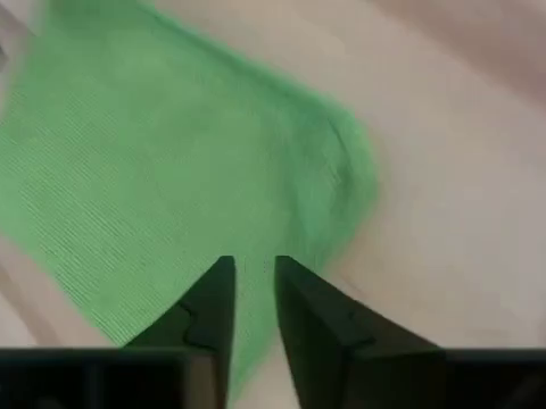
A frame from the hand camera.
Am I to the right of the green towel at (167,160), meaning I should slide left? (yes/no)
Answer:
yes
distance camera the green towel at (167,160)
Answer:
19.3 centimeters
